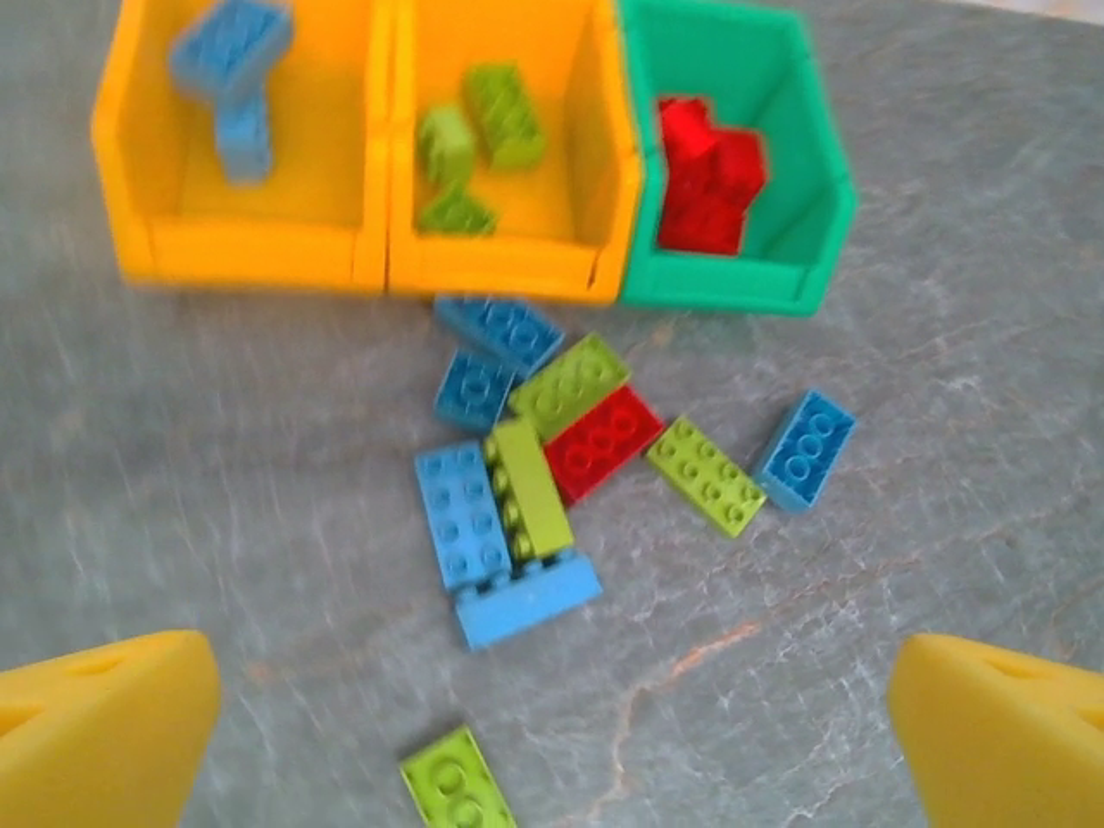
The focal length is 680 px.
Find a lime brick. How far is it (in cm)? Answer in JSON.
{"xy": [711, 482], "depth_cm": 35.9}
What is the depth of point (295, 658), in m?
0.29
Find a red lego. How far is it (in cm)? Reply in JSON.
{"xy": [618, 426], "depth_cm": 34.7}
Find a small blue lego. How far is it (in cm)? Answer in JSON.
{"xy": [508, 328], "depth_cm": 35.3}
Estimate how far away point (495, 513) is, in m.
0.32
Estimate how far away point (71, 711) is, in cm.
6.8
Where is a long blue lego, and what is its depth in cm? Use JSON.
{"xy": [796, 466], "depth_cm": 36.3}
